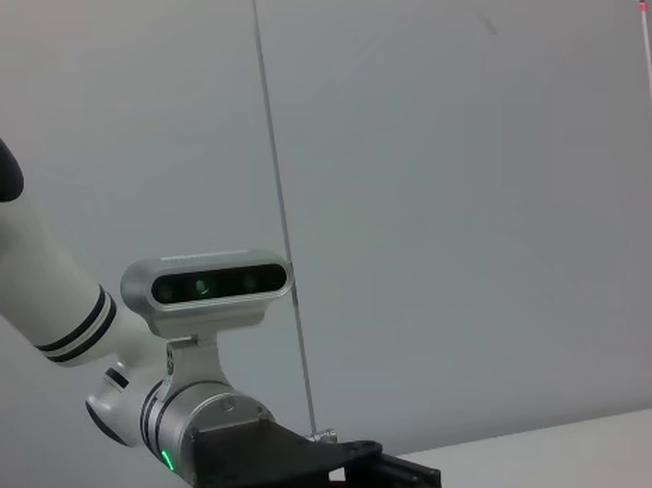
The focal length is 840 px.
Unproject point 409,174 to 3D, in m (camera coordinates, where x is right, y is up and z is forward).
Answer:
(0.084, 0.071, 0.859)

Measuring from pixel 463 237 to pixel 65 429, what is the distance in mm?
436

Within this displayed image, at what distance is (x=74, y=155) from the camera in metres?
0.798

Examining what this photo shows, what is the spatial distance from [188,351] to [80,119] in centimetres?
40.2

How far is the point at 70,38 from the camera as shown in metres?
0.792

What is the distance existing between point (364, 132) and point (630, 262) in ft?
1.023

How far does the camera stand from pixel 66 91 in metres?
0.794

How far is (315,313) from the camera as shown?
84.8 centimetres

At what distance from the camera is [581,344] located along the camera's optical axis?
35.16 inches

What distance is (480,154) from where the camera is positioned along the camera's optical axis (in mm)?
871

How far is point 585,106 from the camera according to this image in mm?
886

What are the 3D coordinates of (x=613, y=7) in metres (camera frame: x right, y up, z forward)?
(0.292, 0.241, 0.883)

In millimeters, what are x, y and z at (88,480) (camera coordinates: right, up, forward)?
(-226, -226, 804)

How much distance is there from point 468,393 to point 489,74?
327mm

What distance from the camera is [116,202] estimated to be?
80.6cm

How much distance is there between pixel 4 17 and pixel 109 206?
7.68 inches

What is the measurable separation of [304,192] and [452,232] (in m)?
0.159

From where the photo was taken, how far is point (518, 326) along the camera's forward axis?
88.3 centimetres
